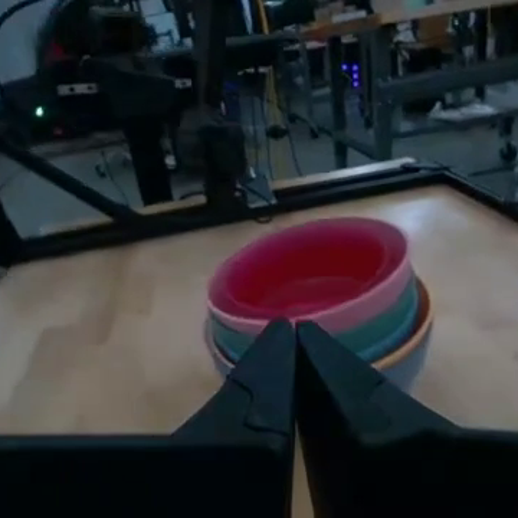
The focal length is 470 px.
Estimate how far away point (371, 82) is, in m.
2.16
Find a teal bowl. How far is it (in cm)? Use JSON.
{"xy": [373, 338], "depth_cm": 29.6}
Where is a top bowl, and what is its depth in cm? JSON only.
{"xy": [325, 272], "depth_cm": 39.4}
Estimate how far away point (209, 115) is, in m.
0.70
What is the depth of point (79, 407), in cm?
40.9
